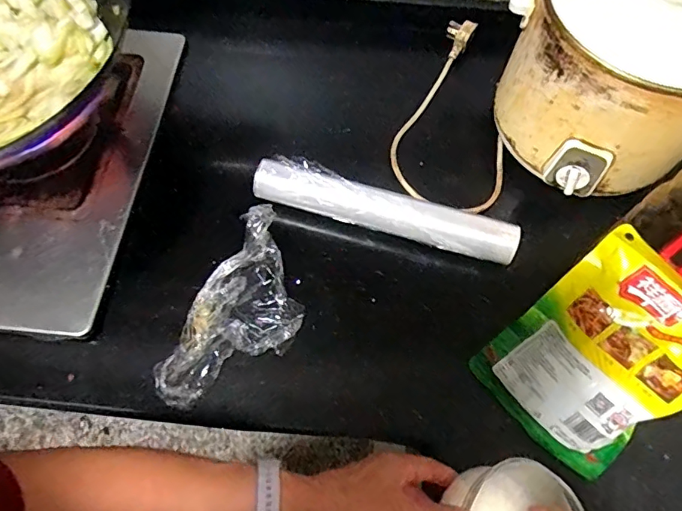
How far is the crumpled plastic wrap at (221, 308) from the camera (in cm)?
51.8
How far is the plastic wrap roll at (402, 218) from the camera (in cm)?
55.0
